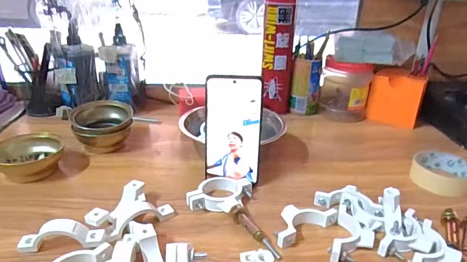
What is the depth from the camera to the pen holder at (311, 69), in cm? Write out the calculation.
Edges: (312, 39), (301, 115)
Actual span parallel to the image plane ≈ 16.1 cm
Span in the image = √((312 - 301)² + (115 - 39)²) = 77 px
Focal length ≈ 360 px
Distance = focal length × actual span / span in the image = 360 × 16.1 / 77 = 75.3 cm
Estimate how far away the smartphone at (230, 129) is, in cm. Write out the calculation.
Edges: (236, 75), (233, 179)
Actual span parallel to the image plane ≈ 14.1 cm
Span in the image = √((236 - 233)² + (179 - 75)²) = 104 px
Distance = focal length × actual span / span in the image = 360 × 14.1 / 104 = 48.8 cm
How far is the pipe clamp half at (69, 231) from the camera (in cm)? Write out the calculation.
Edges: (18, 241), (107, 234)
Actual span parallel to the image plane ≈ 9.5 cm
Span in the image = √((107 - 18)² + (241 - 234)²) = 89 px
Distance = focal length × actual span / span in the image = 360 × 9.5 / 89 = 38.4 cm
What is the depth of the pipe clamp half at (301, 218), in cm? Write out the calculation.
Edges: (277, 241), (337, 211)
Actual span parallel to the image plane ≈ 8.2 cm
Span in the image = √((337 - 277)² + (241 - 211)²) = 67 px
Distance = focal length × actual span / span in the image = 360 × 8.2 / 67 = 44.1 cm
